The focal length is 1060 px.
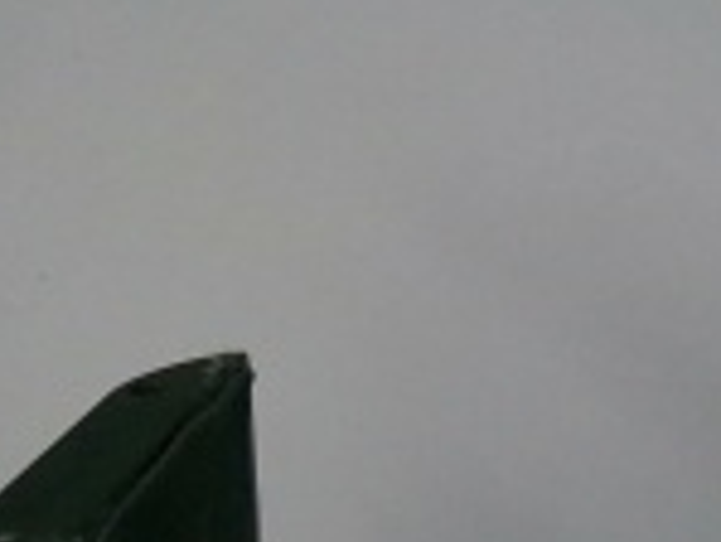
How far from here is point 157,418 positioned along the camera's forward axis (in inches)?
3.41

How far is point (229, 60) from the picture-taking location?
0.27m

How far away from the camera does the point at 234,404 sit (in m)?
0.09

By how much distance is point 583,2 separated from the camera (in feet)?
0.83

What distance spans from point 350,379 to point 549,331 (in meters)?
0.04

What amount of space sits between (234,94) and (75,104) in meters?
0.04

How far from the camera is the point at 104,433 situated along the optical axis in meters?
0.09

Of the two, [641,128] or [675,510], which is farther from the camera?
[641,128]

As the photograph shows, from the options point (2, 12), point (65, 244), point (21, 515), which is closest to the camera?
point (21, 515)

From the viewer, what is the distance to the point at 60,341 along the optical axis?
0.715 feet

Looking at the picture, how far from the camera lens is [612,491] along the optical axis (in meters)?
0.17

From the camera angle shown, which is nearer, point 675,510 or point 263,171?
point 675,510

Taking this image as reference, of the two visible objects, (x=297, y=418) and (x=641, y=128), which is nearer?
(x=297, y=418)

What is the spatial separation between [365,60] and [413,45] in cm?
1.2

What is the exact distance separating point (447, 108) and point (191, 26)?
77mm

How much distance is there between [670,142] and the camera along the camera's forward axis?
218 mm

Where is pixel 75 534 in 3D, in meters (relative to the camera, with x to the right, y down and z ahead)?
(-0.018, 0.017, 0.070)

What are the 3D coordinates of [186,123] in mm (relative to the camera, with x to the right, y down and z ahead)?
(-38, -33, 254)

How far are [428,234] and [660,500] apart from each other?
76 mm

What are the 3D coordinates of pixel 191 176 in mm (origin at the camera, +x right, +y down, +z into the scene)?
(-36, -20, 241)

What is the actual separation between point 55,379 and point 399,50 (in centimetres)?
10.9

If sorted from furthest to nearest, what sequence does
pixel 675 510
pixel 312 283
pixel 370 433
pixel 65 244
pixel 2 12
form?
pixel 2 12, pixel 65 244, pixel 312 283, pixel 370 433, pixel 675 510

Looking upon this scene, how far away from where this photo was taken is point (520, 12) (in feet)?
0.84
